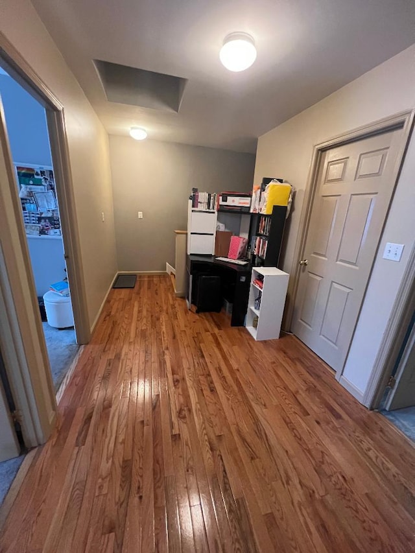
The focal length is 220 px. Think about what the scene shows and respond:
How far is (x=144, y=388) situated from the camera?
66.3 inches

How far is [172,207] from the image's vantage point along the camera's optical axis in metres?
4.10

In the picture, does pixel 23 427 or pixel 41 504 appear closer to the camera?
pixel 41 504

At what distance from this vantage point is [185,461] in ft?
3.98

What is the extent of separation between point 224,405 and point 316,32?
2.47 meters

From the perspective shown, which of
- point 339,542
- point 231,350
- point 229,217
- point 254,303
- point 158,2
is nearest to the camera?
point 339,542

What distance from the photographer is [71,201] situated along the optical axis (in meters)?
1.82

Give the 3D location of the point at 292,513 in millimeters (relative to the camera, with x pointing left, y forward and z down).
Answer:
(-405, 1033, 1135)

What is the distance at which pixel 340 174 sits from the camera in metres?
1.92

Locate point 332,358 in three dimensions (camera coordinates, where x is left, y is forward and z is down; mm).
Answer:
(-1170, 2025, 772)

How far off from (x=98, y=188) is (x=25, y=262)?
6.78ft

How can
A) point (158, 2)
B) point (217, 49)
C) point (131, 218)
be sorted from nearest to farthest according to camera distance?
1. point (158, 2)
2. point (217, 49)
3. point (131, 218)

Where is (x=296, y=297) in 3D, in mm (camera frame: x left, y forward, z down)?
(-1011, 2467, 237)

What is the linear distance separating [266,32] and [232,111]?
44.2 inches

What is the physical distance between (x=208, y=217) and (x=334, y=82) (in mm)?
1761

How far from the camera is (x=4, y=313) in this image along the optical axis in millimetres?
1000

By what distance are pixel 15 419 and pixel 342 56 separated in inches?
118

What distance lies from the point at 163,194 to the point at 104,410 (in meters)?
3.49

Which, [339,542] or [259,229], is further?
[259,229]

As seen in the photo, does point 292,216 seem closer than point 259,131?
Yes

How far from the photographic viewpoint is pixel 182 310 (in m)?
2.97

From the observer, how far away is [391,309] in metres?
1.47

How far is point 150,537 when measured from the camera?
3.04 feet
